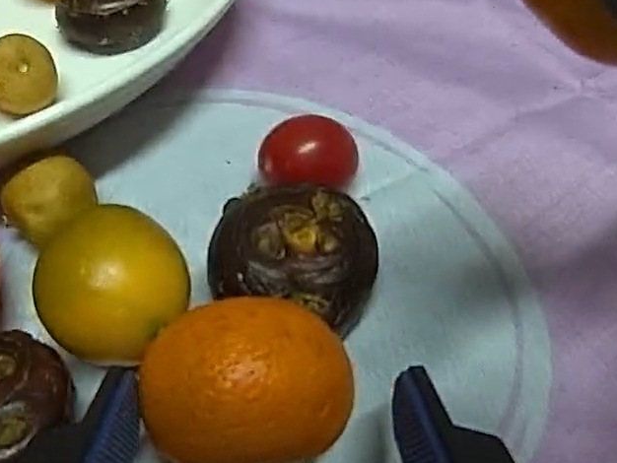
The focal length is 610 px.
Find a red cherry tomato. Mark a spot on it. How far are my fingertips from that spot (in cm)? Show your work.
Where the fingertips would meet: pixel (263, 381), depth ~ 13.1 cm
Red cherry tomato: pixel (308, 149), depth ~ 17.0 cm
Ahead = object depth - fingertip depth = 17.0 - 13.1 = 3.9 cm
Right of the fingertips ~ 1.3 cm
Down from the fingertips ~ -5.6 cm
Distance = sqrt(ahead**2 + right**2 + down**2) = sqrt(3.9**2 + 1.3**2 + (-5.6)**2) = 6.9 cm
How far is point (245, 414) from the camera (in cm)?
10.5
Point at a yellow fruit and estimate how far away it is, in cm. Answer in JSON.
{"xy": [110, 284], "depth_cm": 12.6}
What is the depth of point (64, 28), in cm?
20.7
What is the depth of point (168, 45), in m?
0.171
